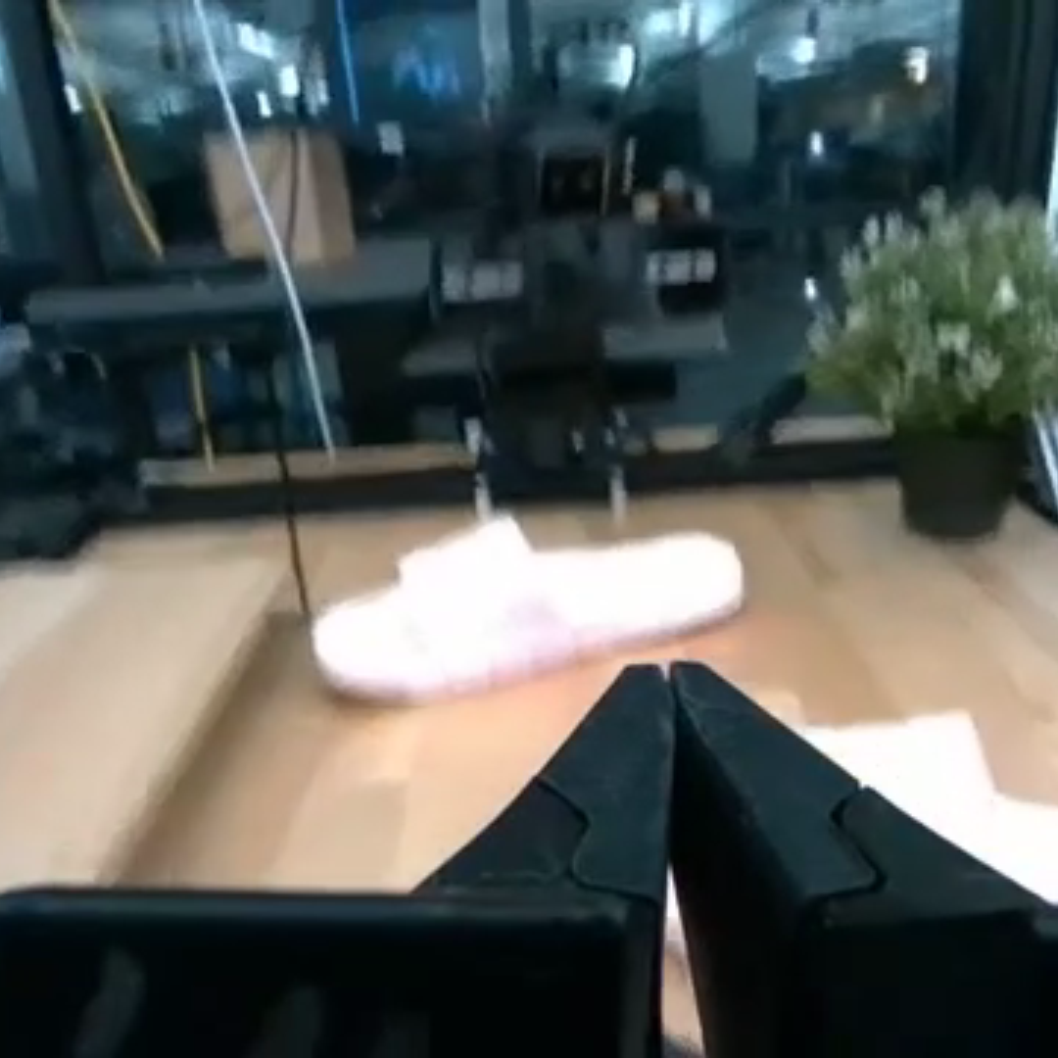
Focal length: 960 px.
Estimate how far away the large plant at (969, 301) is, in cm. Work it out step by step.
True size ≈ 14.5 cm
Endpoints: (969, 201), (969, 430)
Size in pixels = 430 - 201 = 229 px
Depth = focal length · true size / size in pixels = 960 · 14.5 / 229 = 60.8 cm
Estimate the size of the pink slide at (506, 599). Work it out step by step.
True size ≈ 25.8 cm
Endpoints: (319, 655), (716, 538)
Size in pixels = √((716 - 319)² + (655 - 538)²) = 414 px
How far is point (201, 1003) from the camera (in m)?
0.035
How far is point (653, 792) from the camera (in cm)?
7.2
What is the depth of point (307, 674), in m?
0.552
